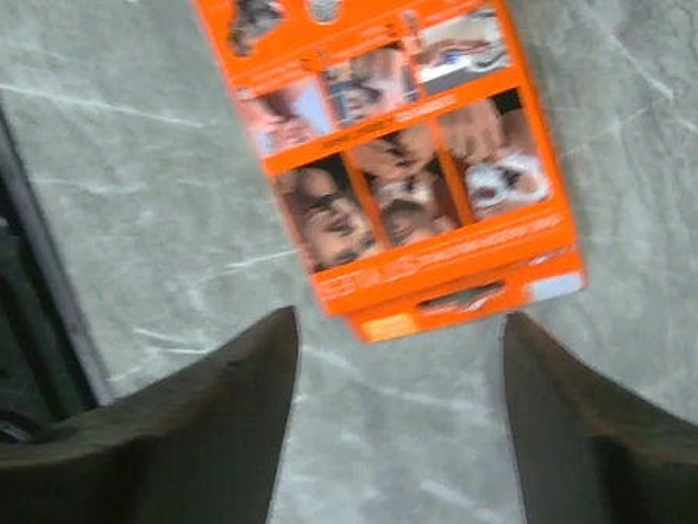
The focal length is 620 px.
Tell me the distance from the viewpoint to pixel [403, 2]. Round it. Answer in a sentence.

Pixel [403, 2] appears at a camera distance of 20 cm.

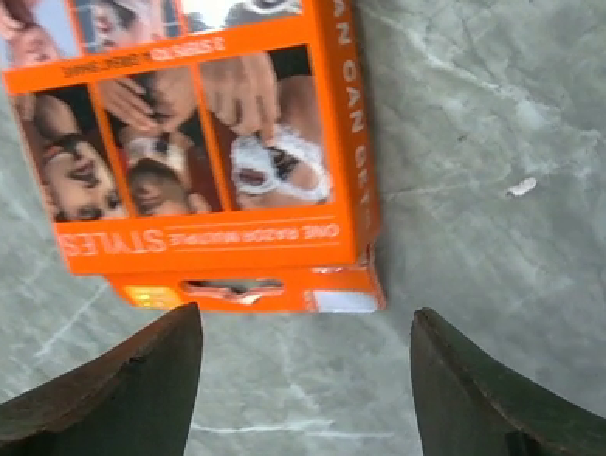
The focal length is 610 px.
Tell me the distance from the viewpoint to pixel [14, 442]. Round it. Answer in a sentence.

Pixel [14, 442] appears at a camera distance of 7 cm.

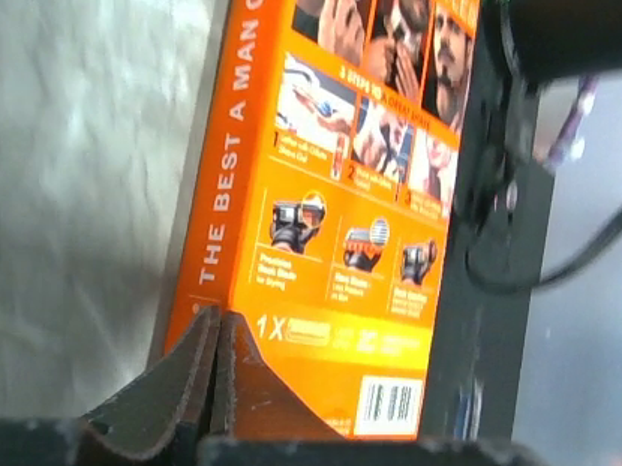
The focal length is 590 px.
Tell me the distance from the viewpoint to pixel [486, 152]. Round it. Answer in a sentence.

Pixel [486, 152] appears at a camera distance of 27 cm.

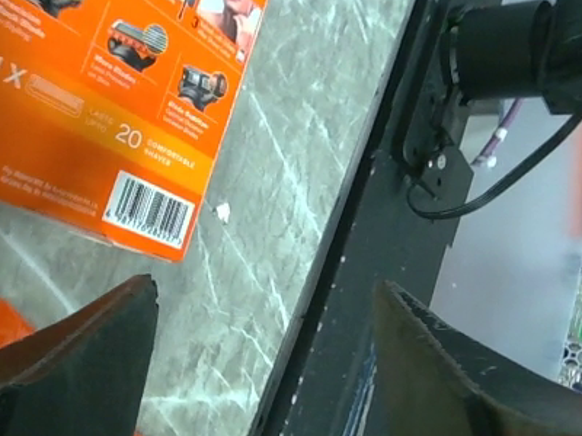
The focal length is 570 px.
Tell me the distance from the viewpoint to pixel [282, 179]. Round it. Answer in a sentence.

Pixel [282, 179] appears at a camera distance of 29 cm.

